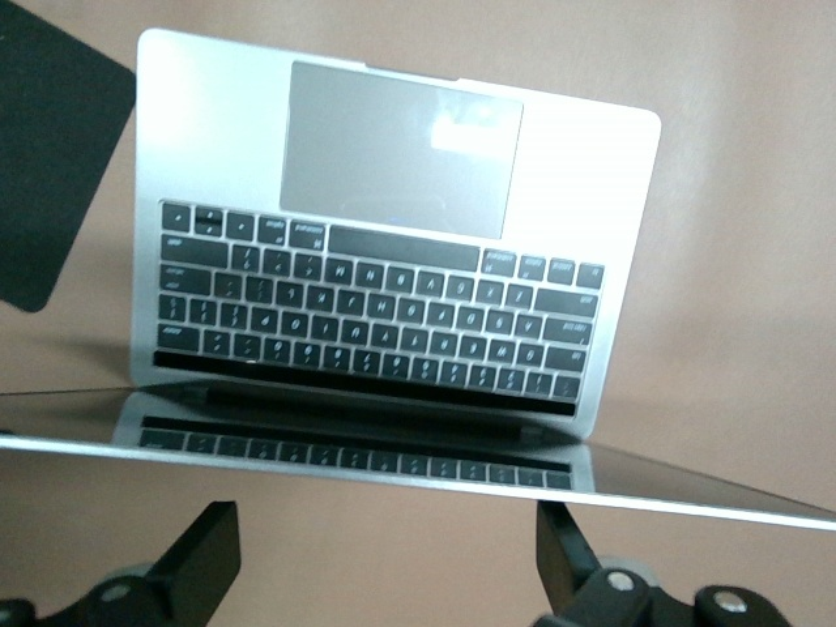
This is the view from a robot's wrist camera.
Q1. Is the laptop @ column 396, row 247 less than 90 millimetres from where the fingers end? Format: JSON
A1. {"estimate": false}

